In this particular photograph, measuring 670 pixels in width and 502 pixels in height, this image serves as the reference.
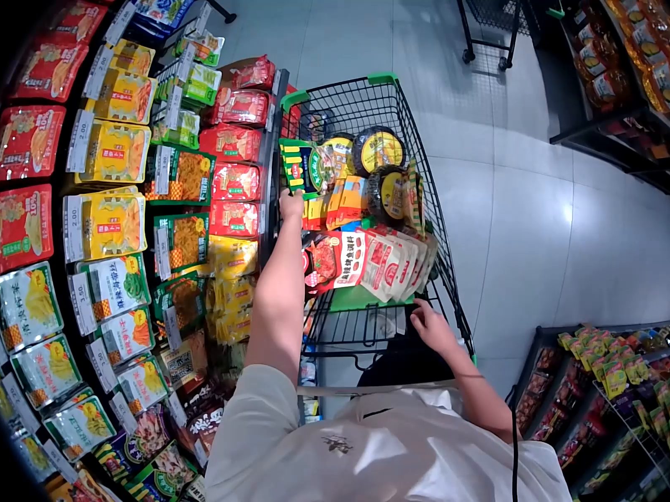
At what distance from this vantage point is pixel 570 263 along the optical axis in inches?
51.90

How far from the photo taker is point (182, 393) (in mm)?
637

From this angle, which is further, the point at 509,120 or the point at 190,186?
the point at 509,120

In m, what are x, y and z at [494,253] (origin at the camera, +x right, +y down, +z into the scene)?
(0.989, 0.010, 1.382)

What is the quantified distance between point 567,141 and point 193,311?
7.700 feet

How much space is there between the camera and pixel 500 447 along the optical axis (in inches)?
8.29

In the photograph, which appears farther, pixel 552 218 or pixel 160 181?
pixel 552 218

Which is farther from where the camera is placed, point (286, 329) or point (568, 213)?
point (568, 213)

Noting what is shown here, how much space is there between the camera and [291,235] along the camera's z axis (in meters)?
0.56

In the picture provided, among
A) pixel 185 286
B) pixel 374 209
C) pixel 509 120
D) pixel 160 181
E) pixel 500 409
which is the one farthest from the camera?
pixel 509 120

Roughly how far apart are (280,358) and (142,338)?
409 millimetres

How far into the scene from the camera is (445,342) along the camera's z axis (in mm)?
496

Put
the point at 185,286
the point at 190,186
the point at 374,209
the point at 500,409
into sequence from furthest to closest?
the point at 374,209
the point at 185,286
the point at 190,186
the point at 500,409

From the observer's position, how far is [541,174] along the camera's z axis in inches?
49.48

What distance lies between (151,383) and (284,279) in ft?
1.52

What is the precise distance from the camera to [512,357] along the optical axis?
1.50 metres

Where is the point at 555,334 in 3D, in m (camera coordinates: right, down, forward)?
(1.460, 0.563, 1.175)

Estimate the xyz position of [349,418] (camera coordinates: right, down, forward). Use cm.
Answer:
(2.5, 40.8, 53.1)

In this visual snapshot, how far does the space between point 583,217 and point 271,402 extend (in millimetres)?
2197

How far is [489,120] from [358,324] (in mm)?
1550

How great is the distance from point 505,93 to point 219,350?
2224 millimetres

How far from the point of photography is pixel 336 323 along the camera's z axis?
1.48m

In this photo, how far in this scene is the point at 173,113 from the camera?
16.49 inches
